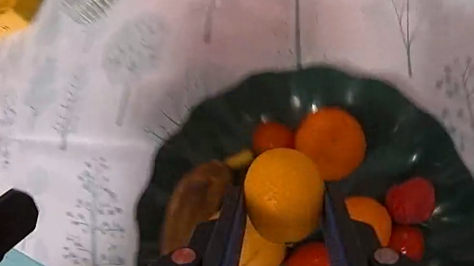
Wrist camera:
Prompt: how wide the small yellow fruit located at (x=283, y=183) is?
Response: 29 mm

Prompt: Compare the depth of the small yellow fruit located at (x=283, y=183) and the orange located at (x=329, y=134). Which is farther?
Response: the orange

Prompt: Please report the distance between the lens and the green plate located at (x=407, y=141).
Response: 198 mm

